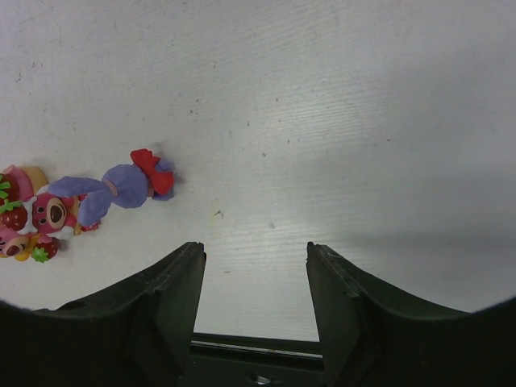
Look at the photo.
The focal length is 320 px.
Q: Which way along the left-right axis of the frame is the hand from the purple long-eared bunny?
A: right
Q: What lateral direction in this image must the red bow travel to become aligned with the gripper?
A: right
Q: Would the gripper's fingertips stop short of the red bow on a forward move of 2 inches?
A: yep
